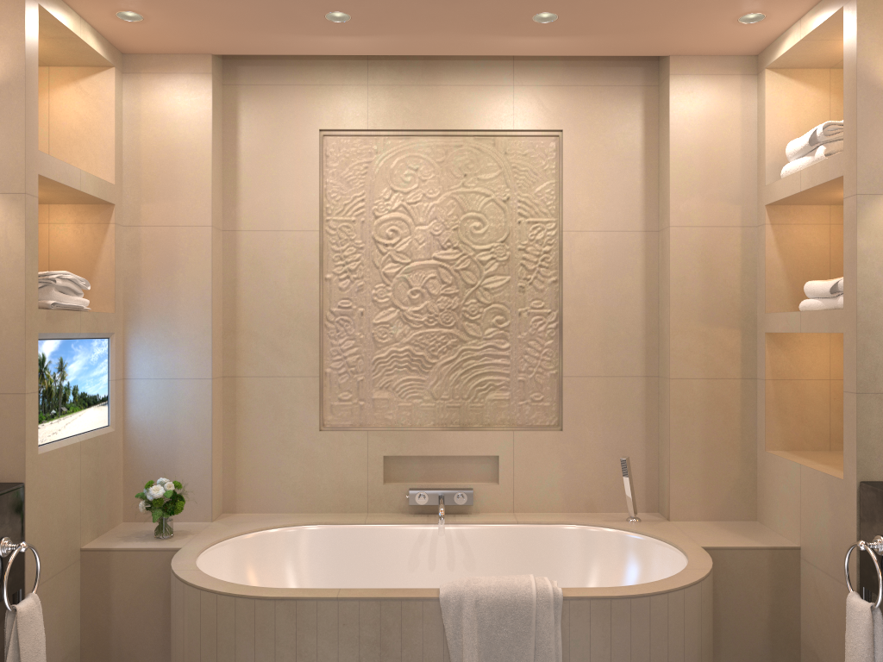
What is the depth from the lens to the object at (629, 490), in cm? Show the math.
Edges: (622, 457), (634, 522)
Real span across the view ≈ 27.4 cm
Apparent span = sqrt((634 - 622)^2 + (522 - 457)^2) = 66 px
Focal length ≈ 760 px
Distance from the camera = focal length * real span / apparent span = 760 * 27.4 / 66 = 315.5 cm
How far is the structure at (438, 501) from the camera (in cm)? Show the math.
Edges: (408, 503), (472, 503)
Real span across the view ≈ 27.2 cm
Apparent span = 472 - 408 = 64 px
Distance from the camera = focal length * real span / apparent span = 760 * 27.2 / 64 = 323.0 cm
